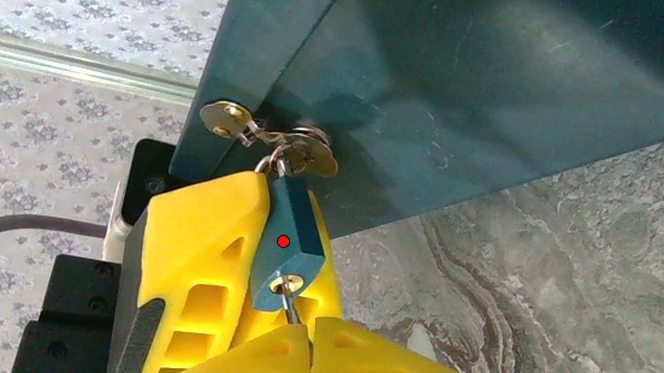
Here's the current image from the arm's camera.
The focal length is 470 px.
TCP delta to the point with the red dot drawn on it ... 6 millimeters to the left, 12 millimeters up, 20 millimeters forward.
